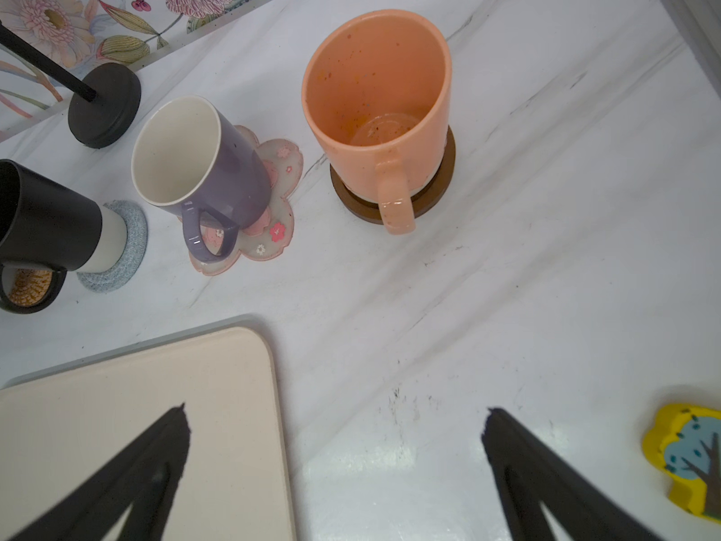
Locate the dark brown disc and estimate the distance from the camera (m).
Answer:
(441, 187), 0.251 m

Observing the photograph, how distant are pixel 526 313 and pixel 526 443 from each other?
0.169 m

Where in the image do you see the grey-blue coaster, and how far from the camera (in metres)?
[133,235], 0.320 metres

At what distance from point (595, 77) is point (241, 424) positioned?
39.3 cm

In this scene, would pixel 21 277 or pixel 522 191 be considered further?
pixel 21 277

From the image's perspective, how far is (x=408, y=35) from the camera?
185mm

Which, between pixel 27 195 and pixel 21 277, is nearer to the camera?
pixel 27 195

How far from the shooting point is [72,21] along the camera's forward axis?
34.0 cm

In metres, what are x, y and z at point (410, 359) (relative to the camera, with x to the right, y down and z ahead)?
(0.037, 0.064, 0.244)

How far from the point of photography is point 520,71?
26.2cm

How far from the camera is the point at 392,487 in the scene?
0.233m

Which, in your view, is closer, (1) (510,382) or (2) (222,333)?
(1) (510,382)

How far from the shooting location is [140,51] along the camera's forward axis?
1.294 ft

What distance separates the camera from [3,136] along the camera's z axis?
17.84 inches

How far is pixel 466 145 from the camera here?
0.262 m

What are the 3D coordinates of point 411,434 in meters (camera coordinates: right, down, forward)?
(0.036, 0.114, 0.236)

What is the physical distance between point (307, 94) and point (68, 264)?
0.287 meters

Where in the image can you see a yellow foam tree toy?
(713, 463)

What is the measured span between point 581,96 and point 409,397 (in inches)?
10.15

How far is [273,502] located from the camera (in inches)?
9.67
